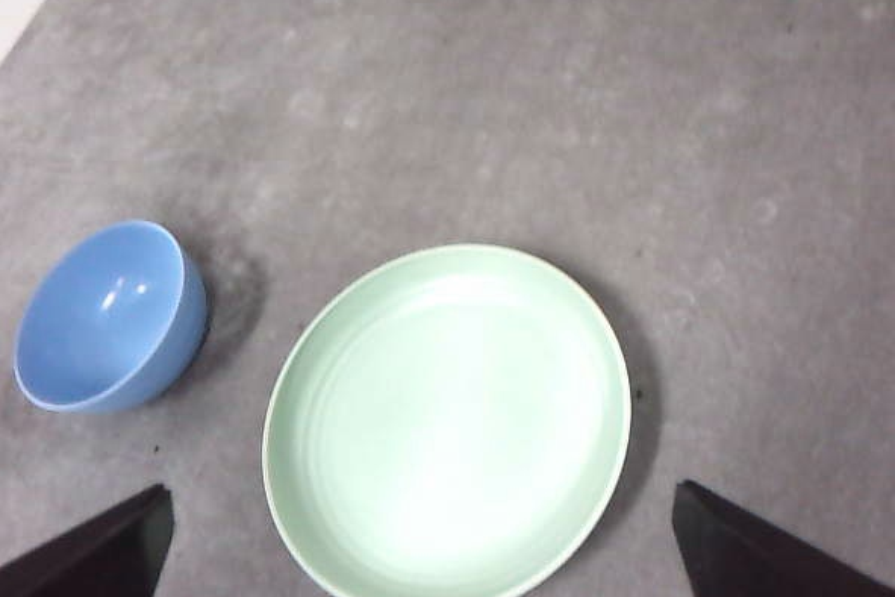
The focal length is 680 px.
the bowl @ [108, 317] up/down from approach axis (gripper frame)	down by 9.1 centimetres
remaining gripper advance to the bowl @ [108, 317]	36.3 centimetres
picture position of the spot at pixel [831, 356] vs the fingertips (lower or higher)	higher
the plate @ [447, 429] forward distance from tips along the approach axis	21.8 centimetres
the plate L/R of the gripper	right
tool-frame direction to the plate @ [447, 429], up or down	down
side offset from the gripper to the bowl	left by 22.6 centimetres
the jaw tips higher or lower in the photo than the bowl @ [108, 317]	lower
